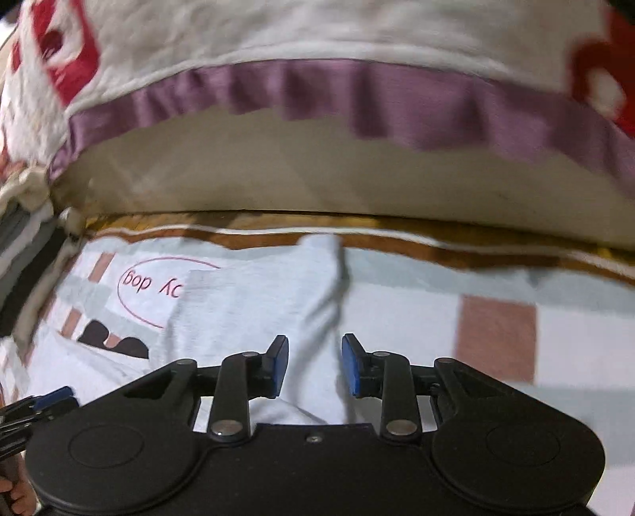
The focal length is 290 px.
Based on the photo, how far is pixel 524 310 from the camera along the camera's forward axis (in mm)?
186

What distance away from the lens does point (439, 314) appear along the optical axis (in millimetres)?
213

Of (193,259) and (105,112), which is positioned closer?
(105,112)

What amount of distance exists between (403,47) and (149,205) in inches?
19.27

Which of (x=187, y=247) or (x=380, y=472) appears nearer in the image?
(x=380, y=472)

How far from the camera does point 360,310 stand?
0.241m

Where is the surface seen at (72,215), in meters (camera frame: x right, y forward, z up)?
(-0.607, 0.565, 0.157)

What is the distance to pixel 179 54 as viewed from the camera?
176 millimetres

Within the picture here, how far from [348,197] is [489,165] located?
0.452ft

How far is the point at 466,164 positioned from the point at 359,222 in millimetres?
124

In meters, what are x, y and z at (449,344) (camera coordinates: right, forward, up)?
(0.101, 0.198, -0.049)

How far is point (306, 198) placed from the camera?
1.008 feet

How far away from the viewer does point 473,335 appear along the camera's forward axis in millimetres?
194

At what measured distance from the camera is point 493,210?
8.62 inches

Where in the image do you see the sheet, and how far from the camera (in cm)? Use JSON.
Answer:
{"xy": [496, 337], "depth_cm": 18.6}

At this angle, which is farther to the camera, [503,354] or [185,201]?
[185,201]

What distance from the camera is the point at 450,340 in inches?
7.86

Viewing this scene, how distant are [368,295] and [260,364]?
0.530 ft
